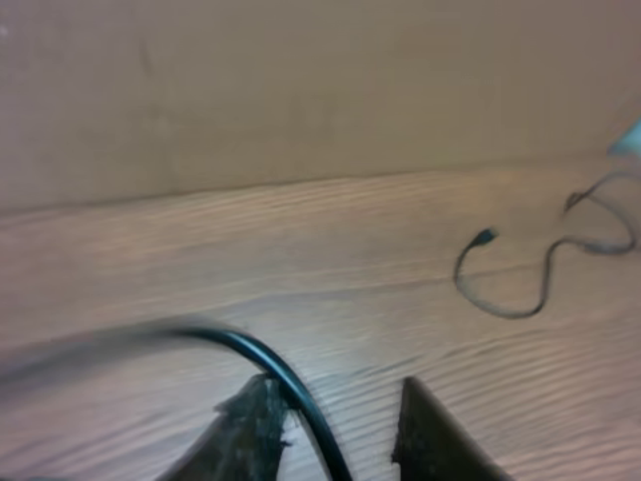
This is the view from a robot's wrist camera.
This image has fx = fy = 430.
Tell me whether the plain tan board seen at 158,98 is left or right of the end effector.
Answer:
For the plain tan board seen at 158,98, it's left.
How far does the plain tan board seen at 158,98 lie from the point of view of this shot? A rough figure will do.
Answer:
Estimated at 42 cm.
